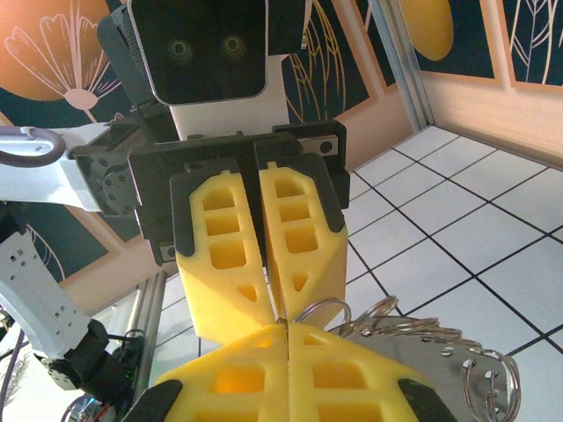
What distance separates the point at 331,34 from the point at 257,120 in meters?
0.64

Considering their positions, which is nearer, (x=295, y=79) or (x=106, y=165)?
(x=106, y=165)

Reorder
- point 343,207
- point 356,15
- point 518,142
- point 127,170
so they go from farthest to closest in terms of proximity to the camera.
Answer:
point 356,15, point 518,142, point 127,170, point 343,207

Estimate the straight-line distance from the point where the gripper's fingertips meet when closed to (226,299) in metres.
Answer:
0.02

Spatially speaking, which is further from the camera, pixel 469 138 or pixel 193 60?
pixel 469 138

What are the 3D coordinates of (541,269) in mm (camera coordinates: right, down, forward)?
(293, 62, 388)

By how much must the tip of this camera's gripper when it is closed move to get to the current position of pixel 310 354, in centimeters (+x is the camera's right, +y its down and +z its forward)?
(0.4, -0.5, -2.1)

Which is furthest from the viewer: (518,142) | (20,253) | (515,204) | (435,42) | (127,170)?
(435,42)

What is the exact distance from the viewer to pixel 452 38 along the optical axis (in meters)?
0.58

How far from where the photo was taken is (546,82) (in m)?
0.46

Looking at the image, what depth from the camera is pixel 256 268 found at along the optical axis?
0.348 feet

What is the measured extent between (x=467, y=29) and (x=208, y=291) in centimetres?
62.5

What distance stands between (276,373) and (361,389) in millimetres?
18

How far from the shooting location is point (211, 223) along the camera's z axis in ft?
0.39

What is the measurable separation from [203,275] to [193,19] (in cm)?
8.5

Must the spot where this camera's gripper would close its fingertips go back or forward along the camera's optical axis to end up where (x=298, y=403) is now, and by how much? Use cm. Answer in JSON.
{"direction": "back", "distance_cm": 3.6}

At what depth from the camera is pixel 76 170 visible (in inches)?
9.86

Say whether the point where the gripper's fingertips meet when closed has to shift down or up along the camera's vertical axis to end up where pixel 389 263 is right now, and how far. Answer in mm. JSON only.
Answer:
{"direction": "down", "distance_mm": 37}

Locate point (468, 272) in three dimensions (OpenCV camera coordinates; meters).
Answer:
(0.234, 0.073, 0.432)

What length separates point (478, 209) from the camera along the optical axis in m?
0.50

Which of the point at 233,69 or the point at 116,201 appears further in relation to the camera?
the point at 116,201

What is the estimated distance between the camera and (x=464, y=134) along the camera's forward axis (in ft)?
2.23

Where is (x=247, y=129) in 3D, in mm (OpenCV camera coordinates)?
(-16, -41, 169)

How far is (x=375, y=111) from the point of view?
791 mm

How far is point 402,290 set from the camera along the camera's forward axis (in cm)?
46.1

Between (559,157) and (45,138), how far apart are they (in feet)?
2.09

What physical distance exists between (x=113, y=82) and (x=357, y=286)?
59.1 centimetres
